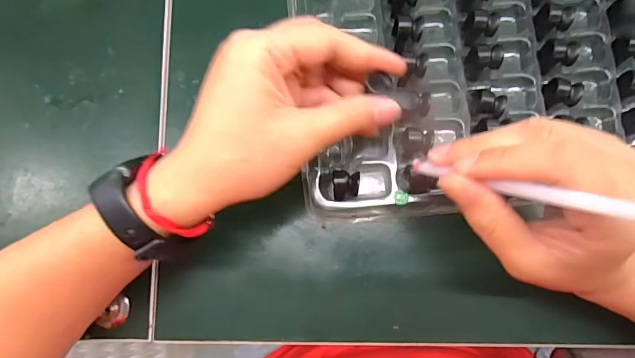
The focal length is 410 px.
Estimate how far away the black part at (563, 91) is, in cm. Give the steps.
Edges: (542, 90), (584, 90)
Real span ≈ 2.7 cm
Span in pixels = 584 − 542 = 42 px
Depth = focal length × real span ÷ span in pixels = 410 × 2.7 ÷ 42 = 26.4 cm
